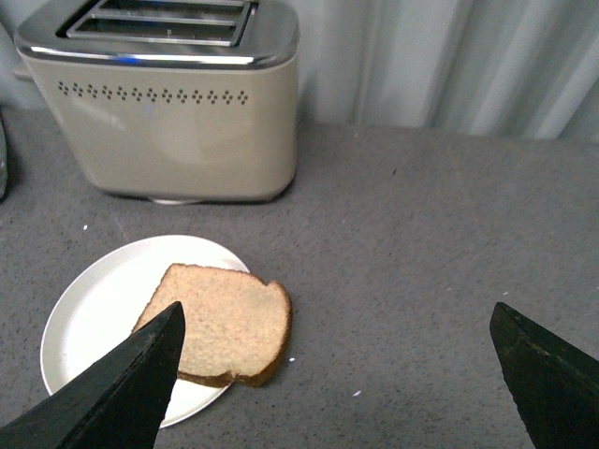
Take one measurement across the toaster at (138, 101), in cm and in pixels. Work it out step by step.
Real size ≈ 24.0 cm
Opposite edges: (45, 101), (297, 101)
Size in the image = 297 - 45 = 252 px
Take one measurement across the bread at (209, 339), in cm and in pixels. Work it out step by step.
Real size ≈ 10.4 cm
Opposite edges: (199, 382), (227, 269)
Size in the image = sqrt((227 - 199)^2 + (382 - 269)^2) = 116 px
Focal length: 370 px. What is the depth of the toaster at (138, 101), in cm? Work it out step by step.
Depth = focal length * real size / size in the image = 370 * 24.0 / 252 = 35.2 cm
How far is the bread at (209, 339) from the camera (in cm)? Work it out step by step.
Depth = focal length * real size / size in the image = 370 * 10.4 / 116 = 33.2 cm
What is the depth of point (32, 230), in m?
0.41
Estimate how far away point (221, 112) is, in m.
0.34
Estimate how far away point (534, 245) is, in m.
0.42
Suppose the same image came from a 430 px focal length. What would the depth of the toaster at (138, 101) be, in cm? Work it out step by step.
Depth = focal length * real size / size in the image = 430 * 24.0 / 252 = 41.0 cm
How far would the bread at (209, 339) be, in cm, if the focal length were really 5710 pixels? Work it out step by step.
Depth = focal length * real size / size in the image = 5710 * 10.4 / 116 = 511.9 cm
